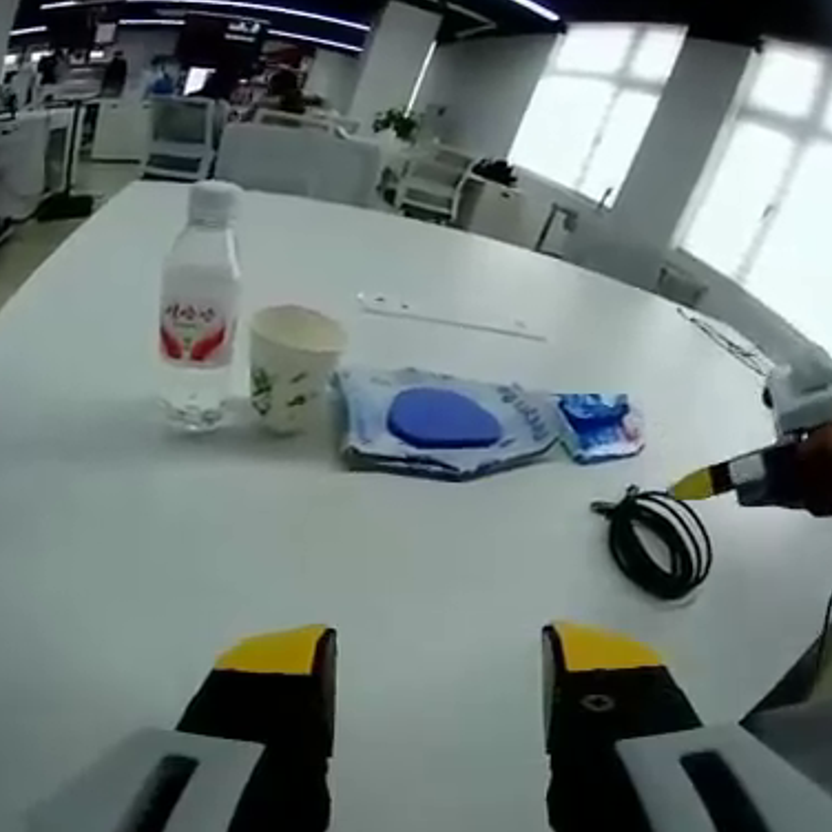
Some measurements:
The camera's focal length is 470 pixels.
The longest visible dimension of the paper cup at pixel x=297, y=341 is 9.3 cm.
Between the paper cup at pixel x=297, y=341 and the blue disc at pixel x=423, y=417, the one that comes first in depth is the paper cup.
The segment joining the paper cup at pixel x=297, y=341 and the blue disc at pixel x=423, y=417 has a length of 13.2 cm.
